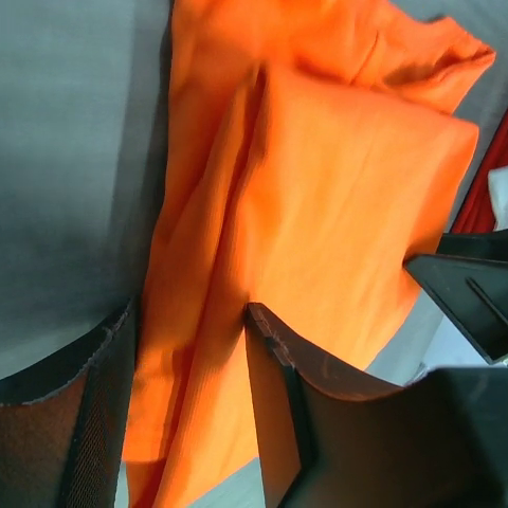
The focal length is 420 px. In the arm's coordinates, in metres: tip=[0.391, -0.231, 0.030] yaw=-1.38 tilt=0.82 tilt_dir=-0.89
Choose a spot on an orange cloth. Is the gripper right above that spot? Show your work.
Orange cloth: at (321, 153)
Where the gripper would land: (193, 307)
Offset right in the image ≈ 0.061 m
Offset up in the image ≈ 0.045 m
Image right, in the arm's axes = (cos(yaw), sin(yaw)) = (cos(-1.38), sin(-1.38)) = (0.190, -0.982)
Image up, in the arm's axes = (-sin(yaw), cos(yaw)) = (0.982, 0.190)
Move = offset right * image right + offset up * image up = 0.061 * (0.190, -0.982) + 0.045 * (0.982, 0.190) = (0.056, -0.051) m
New position = tip + move = (0.391, -0.231) + (0.056, -0.051) = (0.447, -0.282) m
Distance to move = sqrt(0.056^2 + (-0.051)^2) = 0.076 m
Lined up (within 0.02 m)? 0.076 >= 0.02, so no
